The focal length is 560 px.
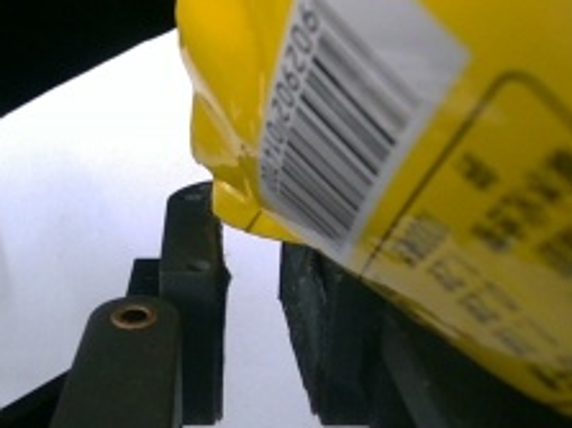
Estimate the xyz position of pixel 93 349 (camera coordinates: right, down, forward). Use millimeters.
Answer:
(-24, 17, 66)

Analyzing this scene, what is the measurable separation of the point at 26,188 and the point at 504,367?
323mm

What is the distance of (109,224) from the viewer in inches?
11.85

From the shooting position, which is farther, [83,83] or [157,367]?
[83,83]

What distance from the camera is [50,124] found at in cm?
36.3

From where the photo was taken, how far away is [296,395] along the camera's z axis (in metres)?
0.230

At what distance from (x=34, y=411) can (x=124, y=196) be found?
0.260 meters

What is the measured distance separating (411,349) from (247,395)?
0.174 m

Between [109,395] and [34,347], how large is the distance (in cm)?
23.0

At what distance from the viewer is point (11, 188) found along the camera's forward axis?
13.02 inches

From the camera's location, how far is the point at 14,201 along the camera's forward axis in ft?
1.062

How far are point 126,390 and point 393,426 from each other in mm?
37

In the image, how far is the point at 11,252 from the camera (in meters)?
0.300

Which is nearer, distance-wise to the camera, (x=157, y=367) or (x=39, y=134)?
(x=157, y=367)

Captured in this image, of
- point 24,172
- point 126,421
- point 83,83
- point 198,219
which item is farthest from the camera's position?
point 83,83

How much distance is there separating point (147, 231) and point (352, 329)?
0.226m

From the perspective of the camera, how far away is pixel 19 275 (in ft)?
0.947

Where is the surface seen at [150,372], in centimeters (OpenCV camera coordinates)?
(-1.6, 1.9, 6.4)

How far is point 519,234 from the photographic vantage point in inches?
2.01

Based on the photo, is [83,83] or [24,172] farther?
[83,83]

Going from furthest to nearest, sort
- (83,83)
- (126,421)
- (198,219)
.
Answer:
(83,83)
(198,219)
(126,421)

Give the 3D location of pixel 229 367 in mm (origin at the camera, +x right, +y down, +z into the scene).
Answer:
(-25, 67, 242)

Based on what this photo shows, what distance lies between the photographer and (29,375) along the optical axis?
0.250 m
